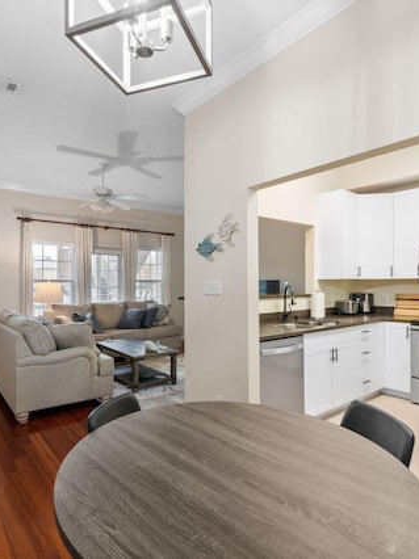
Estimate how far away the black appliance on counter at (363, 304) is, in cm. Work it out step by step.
Opposite edges: (349, 298), (374, 298)
Actual span ≈ 32.0 cm
Span in pixels = 374 - 349 = 25 px
Focal length ≈ 340 px
Distance = focal length × actual span / span in pixels = 340 × 32.0 / 25 = 435.2 cm
